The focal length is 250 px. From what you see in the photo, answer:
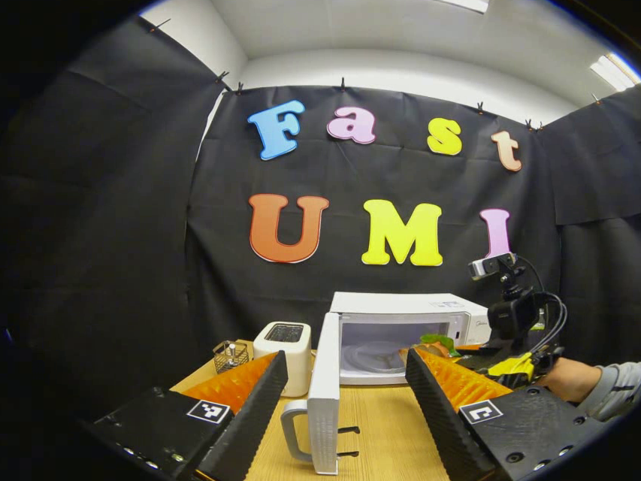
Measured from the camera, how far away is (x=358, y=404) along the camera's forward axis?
41.8 cm

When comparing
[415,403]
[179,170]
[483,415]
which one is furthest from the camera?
[179,170]

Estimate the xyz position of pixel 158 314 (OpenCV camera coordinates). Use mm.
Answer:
(-596, 286, 687)

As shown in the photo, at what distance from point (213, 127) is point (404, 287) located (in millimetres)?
1167

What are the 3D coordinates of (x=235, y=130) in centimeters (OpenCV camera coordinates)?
(-40.4, -56.8, 94.9)

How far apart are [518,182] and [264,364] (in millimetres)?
1278

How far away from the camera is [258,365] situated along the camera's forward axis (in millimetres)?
121

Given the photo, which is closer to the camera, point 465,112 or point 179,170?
point 179,170

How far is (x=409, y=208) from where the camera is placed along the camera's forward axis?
92.7cm

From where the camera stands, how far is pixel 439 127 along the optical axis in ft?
3.145

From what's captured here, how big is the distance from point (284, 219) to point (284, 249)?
0.134m

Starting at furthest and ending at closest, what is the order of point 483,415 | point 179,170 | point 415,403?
point 179,170
point 415,403
point 483,415

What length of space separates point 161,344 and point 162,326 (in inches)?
3.14

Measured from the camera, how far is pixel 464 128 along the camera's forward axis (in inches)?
37.31

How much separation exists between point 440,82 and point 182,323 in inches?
75.38

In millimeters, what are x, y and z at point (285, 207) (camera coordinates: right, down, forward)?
(-136, -144, 920)

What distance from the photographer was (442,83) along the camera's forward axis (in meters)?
1.009

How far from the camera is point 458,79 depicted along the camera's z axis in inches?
39.98

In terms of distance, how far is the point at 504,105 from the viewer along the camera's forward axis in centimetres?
98.5

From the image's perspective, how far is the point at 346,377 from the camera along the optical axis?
513 millimetres

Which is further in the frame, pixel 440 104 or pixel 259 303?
pixel 440 104

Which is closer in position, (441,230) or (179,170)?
(179,170)

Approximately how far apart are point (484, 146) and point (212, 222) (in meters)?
1.305
